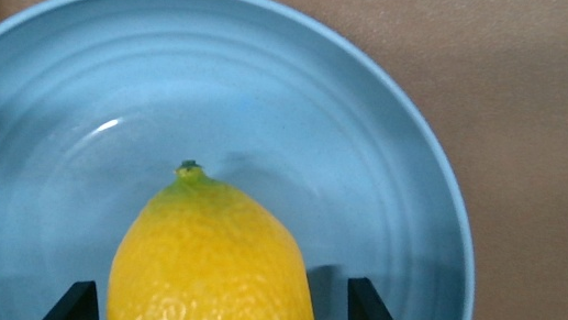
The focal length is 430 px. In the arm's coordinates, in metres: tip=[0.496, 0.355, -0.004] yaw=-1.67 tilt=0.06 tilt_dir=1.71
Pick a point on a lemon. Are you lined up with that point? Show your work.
Lemon: pixel (211, 309)
Where the gripper would land: (224, 285)
Offset right in the image ≈ 0.005 m (as if seen from straight overhead; perspective puts the point's pixel left of the landing spot)
Offset up in the image ≈ 0.027 m (as if seen from straight overhead; perspective puts the point's pixel below the landing spot)
Image right, in the arm's axes = (cos(yaw), sin(yaw)) = (cos(-1.67), sin(-1.67)) = (-0.099, -0.995)
Image up, in the arm's axes = (-sin(yaw), cos(yaw)) = (0.995, -0.099)
Move = offset right × image right + offset up × image up = 0.005 × (-0.099, -0.995) + 0.027 × (0.995, -0.099) = (0.026, -0.008) m
New position = tip + move = (0.496, 0.355) + (0.026, -0.008) = (0.522, 0.347) m
Distance to move = √(0.026² + (-0.008)²) = 0.027 m
Lined up (within 0.02 m)? 0.027 ≥ 0.02, so no
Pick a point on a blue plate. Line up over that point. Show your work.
Blue plate: pixel (45, 134)
Where the gripper would land: (224, 285)
Offset right in the image ≈ -0.056 m
Offset up in the image ≈ 0.061 m
Image right, in the arm's axes = (cos(yaw), sin(yaw)) = (cos(-1.67), sin(-1.67)) = (-0.099, -0.995)
Image up, in the arm's axes = (-sin(yaw), cos(yaw)) = (0.995, -0.099)
Move = offset right × image right + offset up × image up = -0.056 × (-0.099, -0.995) + 0.061 × (0.995, -0.099) = (0.066, 0.050) m
New position = tip + move = (0.496, 0.355) + (0.066, 0.050) = (0.562, 0.405) m
Distance to move = √(0.066² + 0.050²) = 0.083 m
Lined up already (within 0.02 m)? 0.083 ≥ 0.02, so no
